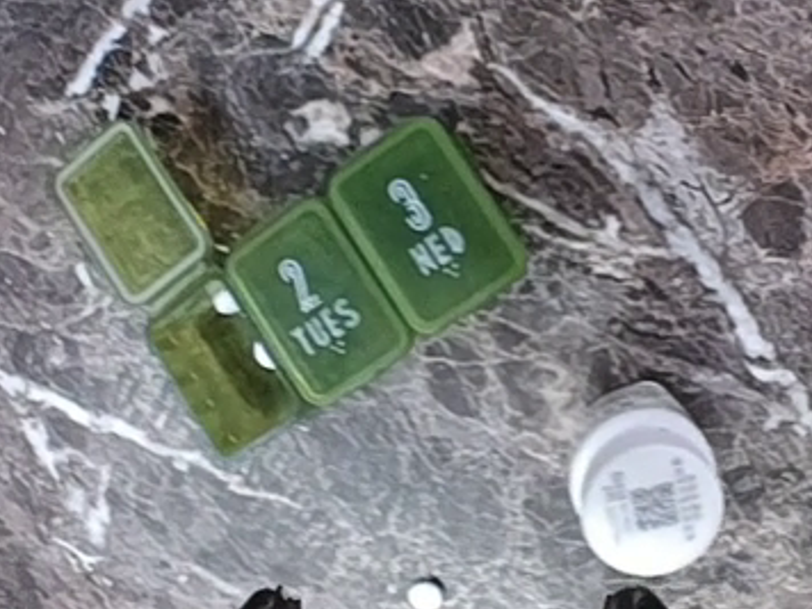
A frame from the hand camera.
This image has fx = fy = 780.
- Compared with the right side of the image, does the left side show less or more of the white bottle located at x=644, y=468?
- less
- Is the white bottle located at x=644, y=468 closer to the image's left edge than to its right edge?
- no
